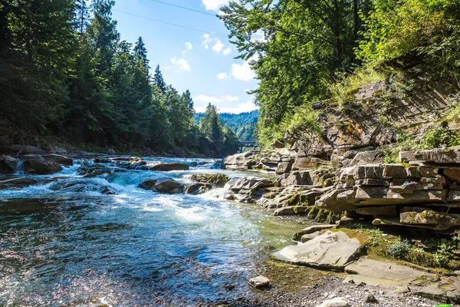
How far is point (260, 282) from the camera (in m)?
3.580
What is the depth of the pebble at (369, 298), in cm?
297.1
